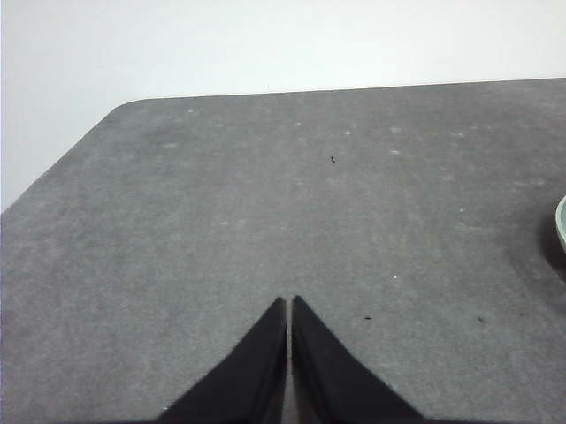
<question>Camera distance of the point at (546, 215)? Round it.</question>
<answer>Roughly 36cm.</answer>
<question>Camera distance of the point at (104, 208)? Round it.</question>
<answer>Roughly 40cm.</answer>
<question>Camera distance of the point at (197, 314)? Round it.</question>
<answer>Roughly 28cm.</answer>
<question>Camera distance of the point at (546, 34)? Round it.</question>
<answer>Roughly 66cm.</answer>
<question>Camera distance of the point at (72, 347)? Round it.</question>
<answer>Roughly 26cm.</answer>
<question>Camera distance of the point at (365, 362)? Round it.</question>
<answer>Roughly 24cm.</answer>
